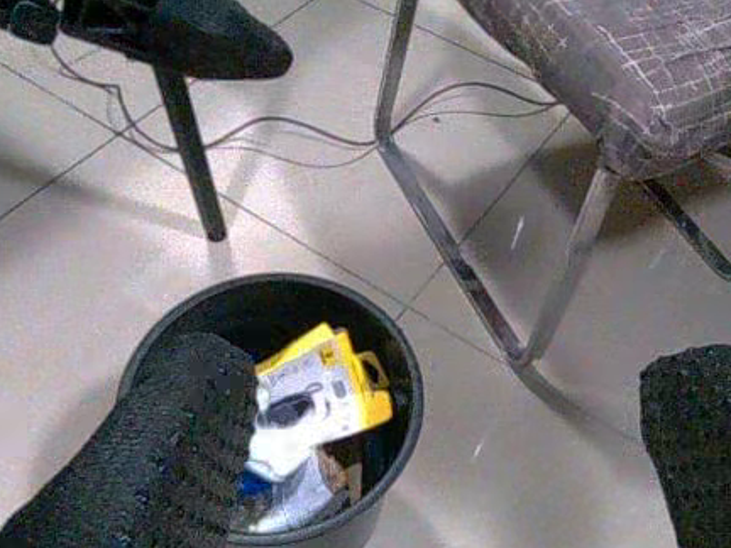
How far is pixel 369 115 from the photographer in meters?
1.092

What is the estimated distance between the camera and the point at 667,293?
909mm

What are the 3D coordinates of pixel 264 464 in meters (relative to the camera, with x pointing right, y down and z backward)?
(-0.087, 0.164, -0.592)

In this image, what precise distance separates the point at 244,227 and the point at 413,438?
0.517m

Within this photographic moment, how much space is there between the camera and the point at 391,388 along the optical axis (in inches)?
23.73

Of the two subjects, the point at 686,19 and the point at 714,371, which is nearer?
the point at 714,371

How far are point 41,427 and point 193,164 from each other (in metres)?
0.345

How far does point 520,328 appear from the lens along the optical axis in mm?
883

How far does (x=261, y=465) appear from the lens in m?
0.591

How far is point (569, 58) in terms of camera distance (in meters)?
0.578

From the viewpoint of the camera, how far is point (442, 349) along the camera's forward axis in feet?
2.836

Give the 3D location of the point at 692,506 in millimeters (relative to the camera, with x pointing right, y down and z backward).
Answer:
(42, 30, -85)

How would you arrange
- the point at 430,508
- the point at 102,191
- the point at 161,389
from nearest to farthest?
the point at 161,389 → the point at 430,508 → the point at 102,191

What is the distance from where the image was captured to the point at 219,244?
941 millimetres

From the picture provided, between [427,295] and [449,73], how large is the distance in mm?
438

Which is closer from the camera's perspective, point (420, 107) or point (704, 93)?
point (704, 93)

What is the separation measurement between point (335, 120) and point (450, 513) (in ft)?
2.032

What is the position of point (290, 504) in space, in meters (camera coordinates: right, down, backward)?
(-0.065, 0.198, -0.587)

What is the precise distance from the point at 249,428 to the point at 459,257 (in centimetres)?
85.3

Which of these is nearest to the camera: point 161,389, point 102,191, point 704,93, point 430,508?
point 161,389

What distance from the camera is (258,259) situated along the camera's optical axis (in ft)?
3.045

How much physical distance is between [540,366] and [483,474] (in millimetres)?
163

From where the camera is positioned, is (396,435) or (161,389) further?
(396,435)
